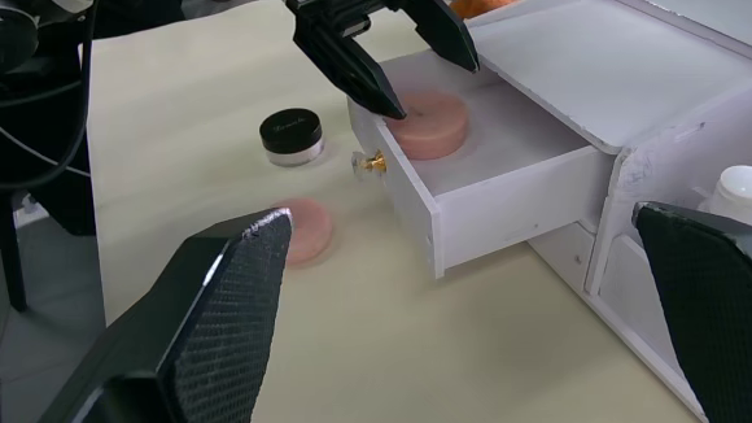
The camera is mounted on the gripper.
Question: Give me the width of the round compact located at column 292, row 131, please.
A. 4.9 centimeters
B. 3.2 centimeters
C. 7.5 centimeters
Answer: A

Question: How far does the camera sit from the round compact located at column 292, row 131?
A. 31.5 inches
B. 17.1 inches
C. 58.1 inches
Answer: B

